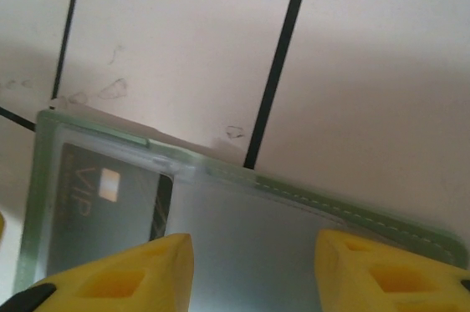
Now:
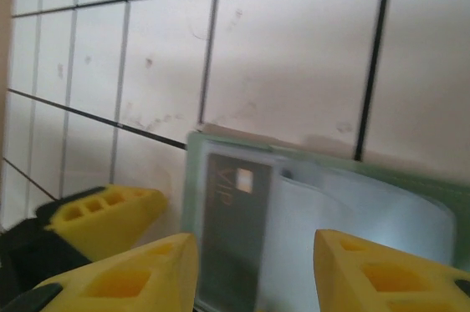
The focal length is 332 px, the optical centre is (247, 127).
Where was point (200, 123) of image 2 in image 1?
[53, 97]
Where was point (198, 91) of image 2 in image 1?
[55, 53]
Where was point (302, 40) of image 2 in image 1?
[196, 5]
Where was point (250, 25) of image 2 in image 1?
out of view
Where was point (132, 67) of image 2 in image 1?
out of view
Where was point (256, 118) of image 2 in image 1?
[127, 102]
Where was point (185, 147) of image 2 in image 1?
[34, 128]
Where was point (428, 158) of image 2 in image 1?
[332, 184]
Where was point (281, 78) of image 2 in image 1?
[164, 53]
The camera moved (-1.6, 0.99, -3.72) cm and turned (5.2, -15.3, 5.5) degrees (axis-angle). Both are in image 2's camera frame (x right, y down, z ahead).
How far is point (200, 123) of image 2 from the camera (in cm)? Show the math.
In image 1: (53, 97)
Lens distortion: small
Without the rotation = (53, 97) rotated by (-5.2, 15.3, -5.5) degrees = (158, 142)
Parallax in x = 158 - 200 = -42 px
Pixels from centre = 158 - 247 = -89 px
Depth = (focal length · move right - pixels from centre · move ahead) / parallax = (332 · (-1.6) - (-89) · (-3.72)) / (-42) = (-531.2 - 331.08) / (-42) = -862.28 / (-42) = 20.5 cm
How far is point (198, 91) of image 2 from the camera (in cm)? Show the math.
In image 1: (55, 53)
Lens distortion: small
Without the rotation = (55, 53) rotated by (-5.2, 15.3, -5.5) degrees = (157, 103)
Parallax in x = 157 - 198 = -41 px
Pixels from centre = 157 - 247 = -90 px
Depth = (focal length · move right - pixels from centre · move ahead) / parallax = (332 · (-1.6) - (-90) · (-3.72)) / (-41) = (-531.2 - 334.8) / (-41) = -866 / (-41) = 21.1 cm
